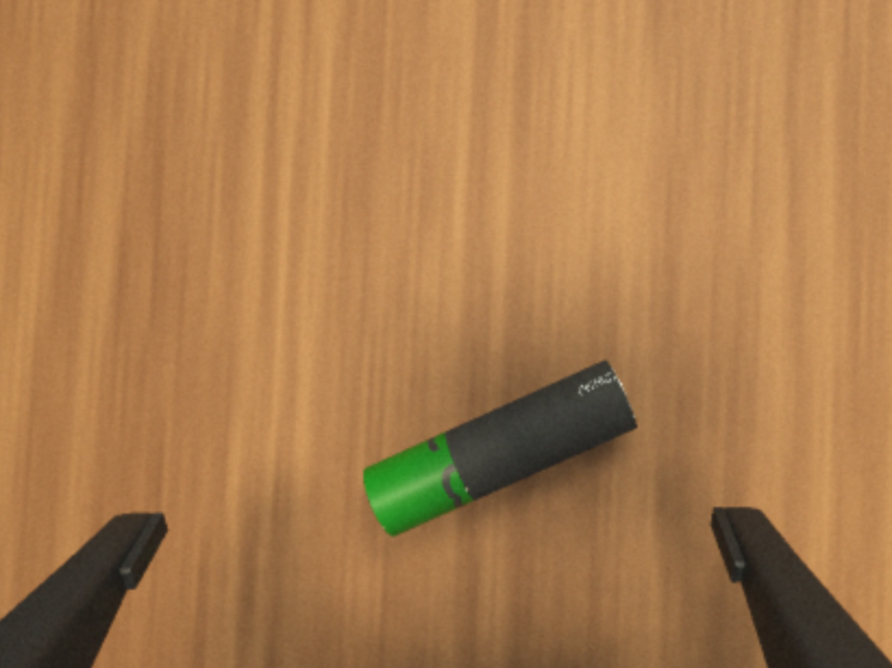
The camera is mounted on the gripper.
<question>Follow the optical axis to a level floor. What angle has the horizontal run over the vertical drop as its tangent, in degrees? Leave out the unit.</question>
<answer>8</answer>
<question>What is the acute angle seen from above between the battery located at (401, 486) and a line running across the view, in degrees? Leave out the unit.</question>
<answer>24</answer>
